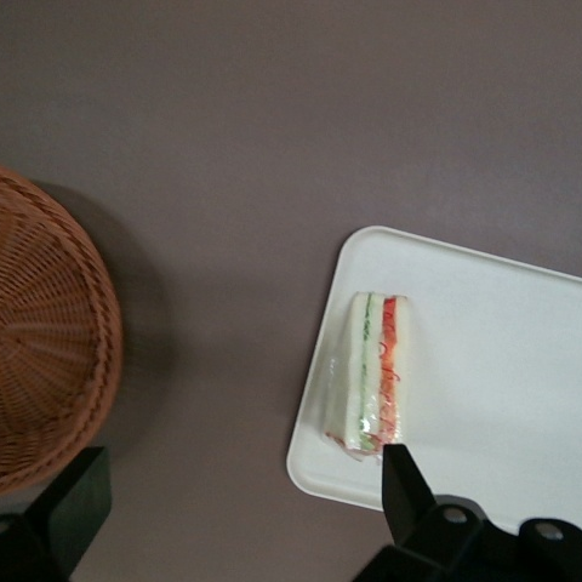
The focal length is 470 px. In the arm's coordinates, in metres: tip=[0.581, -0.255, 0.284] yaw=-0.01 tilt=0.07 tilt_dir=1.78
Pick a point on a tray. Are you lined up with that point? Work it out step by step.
Tray: pixel (547, 400)
Going straight down, the gripper lands at: (298, 324)
Error right in the image: about 0.240 m
Error up in the image: about -0.078 m
Image right, in the arm's axes = (cos(yaw), sin(yaw)) = (cos(-0.01), sin(-0.01)) = (1.000, -0.010)
Image up, in the arm's axes = (-sin(yaw), cos(yaw)) = (0.010, 1.000)
Move = error right * image right + error up * image up = 0.240 * (1.000, -0.010) + (-0.078) * (0.010, 1.000) = (0.239, -0.080) m
New position = tip + move = (0.581, -0.255) + (0.239, -0.080) = (0.820, -0.335) m
Distance to move = sqrt(0.239^2 + (-0.080)^2) = 0.252 m
Lined up (within 0.02 m)? 0.252 >= 0.02, so no
